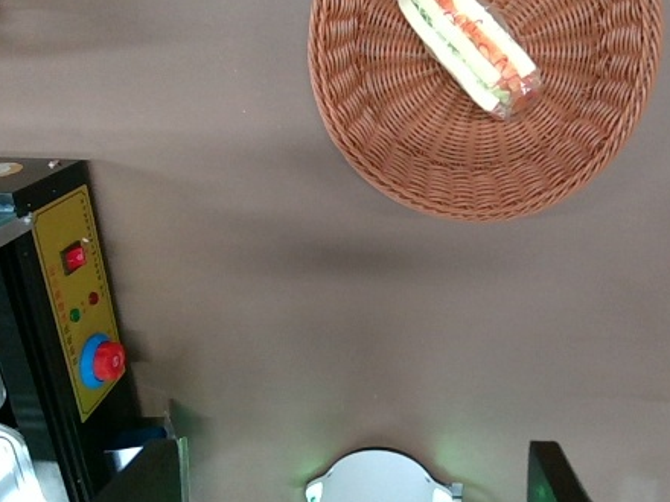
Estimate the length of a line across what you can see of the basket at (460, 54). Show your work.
Physical size ≈ 28.9 cm
Opposite edges: (309, 54), (658, 54)
Apparent size = 658 - 309 = 349 px
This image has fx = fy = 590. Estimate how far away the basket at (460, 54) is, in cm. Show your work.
Distance = focal length · physical size / apparent size = 590 · 28.9 / 349 = 48.9 cm
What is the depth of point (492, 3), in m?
0.516
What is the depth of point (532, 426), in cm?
71.5
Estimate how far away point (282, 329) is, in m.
0.679
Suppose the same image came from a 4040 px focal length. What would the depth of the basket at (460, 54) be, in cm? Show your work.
Distance = focal length · physical size / apparent size = 4040 · 28.9 / 349 = 334.5 cm
